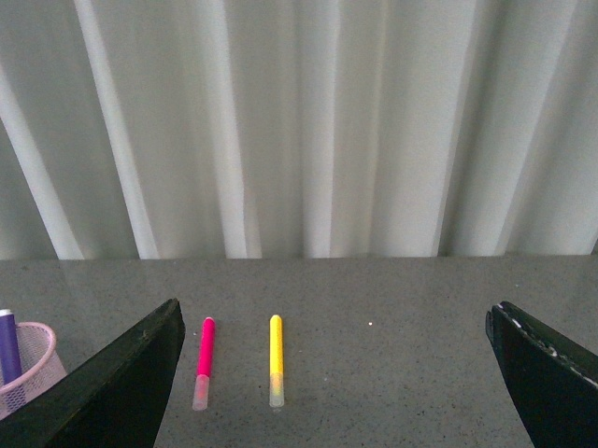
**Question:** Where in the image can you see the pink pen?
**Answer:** column 204, row 360

